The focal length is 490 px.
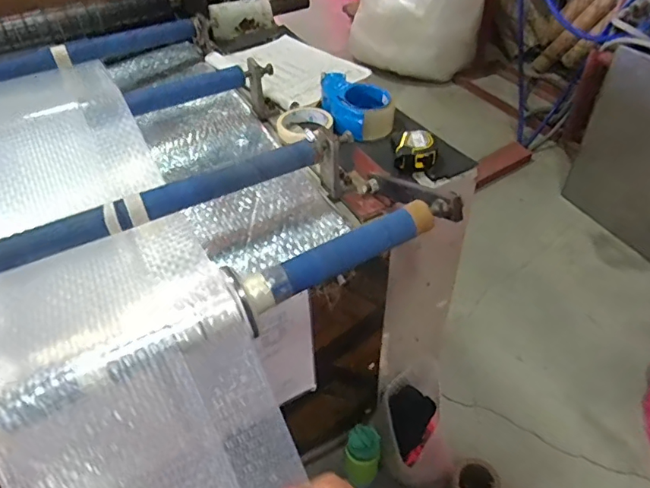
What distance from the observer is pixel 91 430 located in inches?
16.56

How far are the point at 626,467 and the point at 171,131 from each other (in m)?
1.268

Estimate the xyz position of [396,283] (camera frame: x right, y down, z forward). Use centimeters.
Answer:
(12.5, 6.8, 85.1)

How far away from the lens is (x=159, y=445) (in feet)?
1.441

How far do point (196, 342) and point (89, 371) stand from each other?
9.1 cm

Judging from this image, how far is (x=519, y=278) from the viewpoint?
1.577m

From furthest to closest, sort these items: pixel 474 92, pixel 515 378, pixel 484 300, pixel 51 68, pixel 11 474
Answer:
pixel 474 92, pixel 484 300, pixel 515 378, pixel 51 68, pixel 11 474

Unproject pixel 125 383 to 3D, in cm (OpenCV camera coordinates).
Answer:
(-17.6, 12.3, 43.0)

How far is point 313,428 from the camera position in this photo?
103.4 centimetres

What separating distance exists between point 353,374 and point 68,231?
55.7 centimetres

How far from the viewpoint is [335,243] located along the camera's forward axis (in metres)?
0.539

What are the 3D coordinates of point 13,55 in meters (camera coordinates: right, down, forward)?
(-0.613, -0.371, 0.959)

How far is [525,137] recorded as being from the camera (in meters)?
2.173

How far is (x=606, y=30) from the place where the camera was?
1.545m

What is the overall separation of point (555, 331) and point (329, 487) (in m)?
1.168

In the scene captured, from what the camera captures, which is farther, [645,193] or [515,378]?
[645,193]

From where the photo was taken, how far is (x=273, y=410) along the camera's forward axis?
1.556 feet

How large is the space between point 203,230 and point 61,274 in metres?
0.179

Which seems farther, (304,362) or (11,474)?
(304,362)

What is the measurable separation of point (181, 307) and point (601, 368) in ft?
4.292

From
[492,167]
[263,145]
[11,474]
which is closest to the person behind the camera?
[11,474]

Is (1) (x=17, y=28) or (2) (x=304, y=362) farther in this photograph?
(1) (x=17, y=28)

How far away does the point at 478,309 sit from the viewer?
145.5 cm
